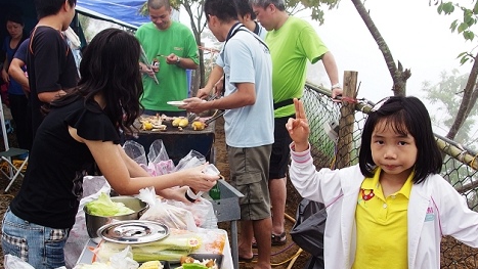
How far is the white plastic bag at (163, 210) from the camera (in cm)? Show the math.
Endpoints: (136, 196), (192, 215)
Real size ≈ 32.0 cm
Apparent size = √((192 − 136)² + (215 − 196)²) = 59 px
Focal length ≈ 490 px
Depth = focal length × real size ÷ apparent size = 490 × 32.0 ÷ 59 = 265.8 cm
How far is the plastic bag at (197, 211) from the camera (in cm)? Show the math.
Endpoints: (166, 200), (217, 227)
Real size ≈ 34.2 cm
Apparent size = √((217 − 166)² + (227 − 200)²) = 58 px
Depth = focal length × real size ÷ apparent size = 490 × 34.2 ÷ 58 = 288.9 cm
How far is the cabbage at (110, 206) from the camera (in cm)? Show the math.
Endpoints: (85, 211), (135, 211)
Real size ≈ 26.7 cm
Apparent size = 135 − 85 = 50 px
Depth = focal length × real size ÷ apparent size = 490 × 26.7 ÷ 50 = 261.7 cm
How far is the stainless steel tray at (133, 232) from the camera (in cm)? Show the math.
Endpoints: (97, 232), (169, 232)
Real size ≈ 36.2 cm
Apparent size = 169 − 97 = 72 px
Depth = focal length × real size ÷ apparent size = 490 × 36.2 ÷ 72 = 246.4 cm
